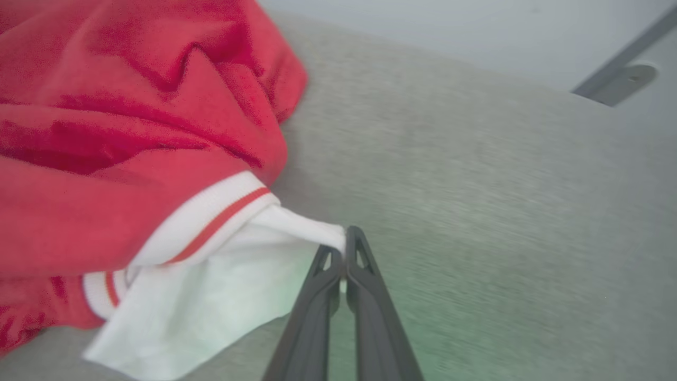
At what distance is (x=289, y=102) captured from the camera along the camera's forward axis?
16.3 cm

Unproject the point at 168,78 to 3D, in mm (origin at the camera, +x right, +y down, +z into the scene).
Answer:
(-89, -59, 135)

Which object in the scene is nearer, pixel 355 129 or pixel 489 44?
pixel 355 129

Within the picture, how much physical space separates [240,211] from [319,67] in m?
0.125

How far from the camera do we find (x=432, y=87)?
17.6 centimetres

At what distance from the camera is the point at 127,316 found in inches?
3.87

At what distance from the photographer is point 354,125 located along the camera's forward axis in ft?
0.535

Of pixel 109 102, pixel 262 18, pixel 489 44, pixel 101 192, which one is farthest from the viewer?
pixel 489 44

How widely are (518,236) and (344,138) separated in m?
0.113

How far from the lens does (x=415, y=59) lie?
18.5 centimetres

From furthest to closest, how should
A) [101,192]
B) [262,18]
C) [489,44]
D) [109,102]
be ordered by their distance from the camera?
1. [489,44]
2. [262,18]
3. [109,102]
4. [101,192]

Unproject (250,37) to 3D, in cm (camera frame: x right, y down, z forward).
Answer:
(-5.3, -9.3, 15.8)

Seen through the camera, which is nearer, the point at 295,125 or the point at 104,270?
the point at 104,270

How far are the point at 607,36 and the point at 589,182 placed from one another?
0.206m

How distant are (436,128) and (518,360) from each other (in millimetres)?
130

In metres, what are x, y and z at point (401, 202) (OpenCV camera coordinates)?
(0.036, 0.008, 0.146)

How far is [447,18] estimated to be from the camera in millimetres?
276

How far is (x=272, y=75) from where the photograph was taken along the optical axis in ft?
0.507

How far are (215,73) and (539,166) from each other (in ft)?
0.641

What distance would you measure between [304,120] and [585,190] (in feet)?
0.584

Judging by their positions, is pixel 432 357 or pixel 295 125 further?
pixel 295 125

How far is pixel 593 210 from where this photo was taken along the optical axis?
149 mm

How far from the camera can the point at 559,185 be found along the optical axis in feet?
0.504
